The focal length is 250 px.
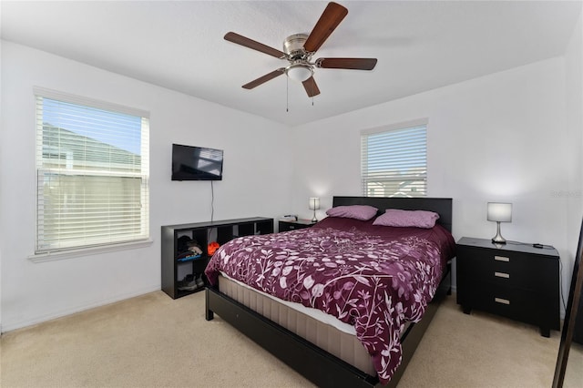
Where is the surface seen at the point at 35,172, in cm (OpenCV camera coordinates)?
(-250, -21, 242)

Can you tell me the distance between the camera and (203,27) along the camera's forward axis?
2084 mm

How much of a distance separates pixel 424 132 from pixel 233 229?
309 centimetres

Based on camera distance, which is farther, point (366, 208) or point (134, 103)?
point (366, 208)

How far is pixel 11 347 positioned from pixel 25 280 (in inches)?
23.4

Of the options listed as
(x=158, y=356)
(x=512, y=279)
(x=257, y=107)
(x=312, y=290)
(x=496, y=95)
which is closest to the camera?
(x=312, y=290)

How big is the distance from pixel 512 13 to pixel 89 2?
10.4 feet

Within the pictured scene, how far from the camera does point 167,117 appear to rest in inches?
132

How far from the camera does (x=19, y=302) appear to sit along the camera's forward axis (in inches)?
91.6

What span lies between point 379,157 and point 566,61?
2.09 meters

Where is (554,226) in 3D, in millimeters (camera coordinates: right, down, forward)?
(2695, 332, 2551)

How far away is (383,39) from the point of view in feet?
7.30

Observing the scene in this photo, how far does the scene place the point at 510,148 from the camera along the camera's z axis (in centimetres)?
280

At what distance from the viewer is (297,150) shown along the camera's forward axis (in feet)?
16.8

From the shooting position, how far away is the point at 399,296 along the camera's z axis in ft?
4.90

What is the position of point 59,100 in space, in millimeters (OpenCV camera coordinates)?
(-2376, -957, 2549)

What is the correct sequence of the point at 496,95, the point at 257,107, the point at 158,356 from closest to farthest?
the point at 158,356 < the point at 496,95 < the point at 257,107

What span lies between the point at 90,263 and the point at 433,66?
4.33 meters

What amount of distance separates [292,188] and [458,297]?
3318 mm

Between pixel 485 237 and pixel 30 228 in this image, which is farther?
pixel 485 237

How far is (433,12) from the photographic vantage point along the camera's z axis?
1.90 m

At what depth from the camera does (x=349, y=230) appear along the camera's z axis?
3250mm

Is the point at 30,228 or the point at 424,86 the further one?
the point at 424,86
